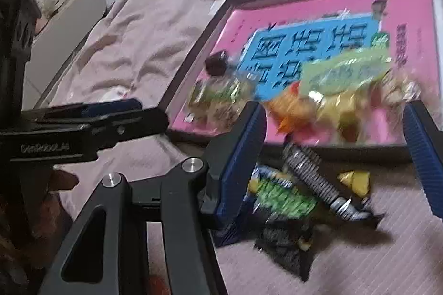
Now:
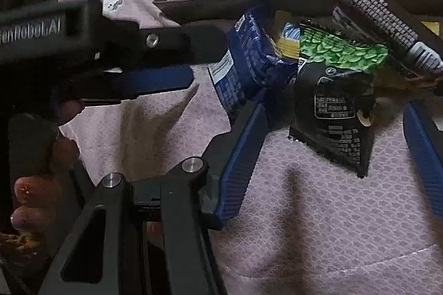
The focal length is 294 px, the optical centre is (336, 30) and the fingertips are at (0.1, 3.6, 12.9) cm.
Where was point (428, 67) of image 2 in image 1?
[344, 218]
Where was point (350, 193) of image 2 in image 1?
[295, 291]
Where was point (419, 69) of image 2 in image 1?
[339, 217]
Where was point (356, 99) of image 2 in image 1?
[294, 233]
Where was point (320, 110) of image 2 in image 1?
[268, 239]
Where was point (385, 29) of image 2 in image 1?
[314, 188]
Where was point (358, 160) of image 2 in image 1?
[299, 271]
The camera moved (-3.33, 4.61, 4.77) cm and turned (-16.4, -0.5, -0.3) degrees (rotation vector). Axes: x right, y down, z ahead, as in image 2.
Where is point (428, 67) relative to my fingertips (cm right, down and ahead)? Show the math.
Same point in image 1: (344, 218)
Lens distortion: significant, but it mostly cancels in the depth
Corrected for the turn = (344, 218) rotated by (16.4, 0.5, 0.3) degrees = (345, 115)
Shift in x = 345 − 428 = -83 px
Pixels from centre = 345 − 336 = 9 px
Depth = (focal length × move right − pixels from centre × move ahead) / shift = (294 × (-3.33) − 9 × 4.77) / (-83) = (-979.02 − 42.93) / (-83) = -1021.95 / (-83) = 12.3 cm
Right of the camera ≈ 4.0 cm
Down from the camera ≈ 1.6 cm
From the fingertips = (right, down, depth) − fingertips = (4.0, 1.6, 12.3) − (0.1, 3.6, 12.9) = (3.9, -2.0, -0.6) cm
Is that point where the fingertips would close? no
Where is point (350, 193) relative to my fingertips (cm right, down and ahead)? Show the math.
Same point in image 1: (295, 291)
Lens distortion: too large to triangulate
Estimated depth ≈ 12.6 cm
Right of the camera ≈ 0.7 cm
Down from the camera ≈ 7.8 cm
From the fingertips = (right, down, depth) − fingertips = (0.7, 7.8, 12.6) − (0.1, 3.6, 12.9) = (0.6, 4.2, -0.3) cm
Is that point where the fingertips would close? no
